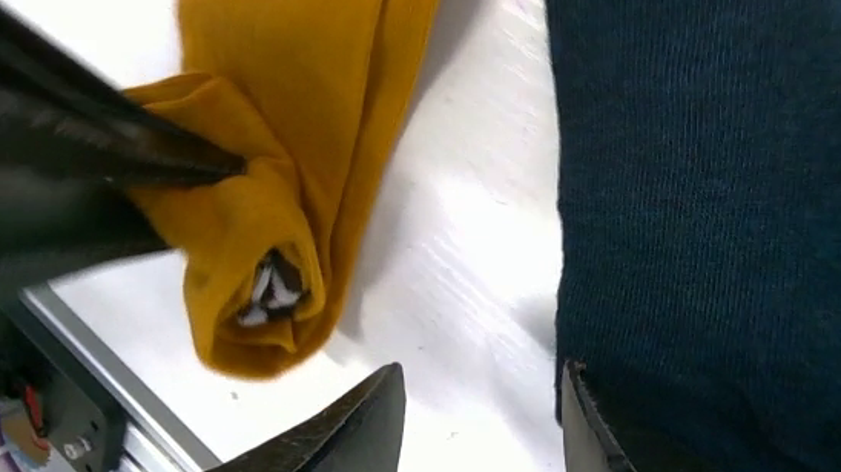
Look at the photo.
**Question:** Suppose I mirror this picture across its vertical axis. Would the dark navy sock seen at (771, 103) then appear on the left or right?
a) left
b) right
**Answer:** a

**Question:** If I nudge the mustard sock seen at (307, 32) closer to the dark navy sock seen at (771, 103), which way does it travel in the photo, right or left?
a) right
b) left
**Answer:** a

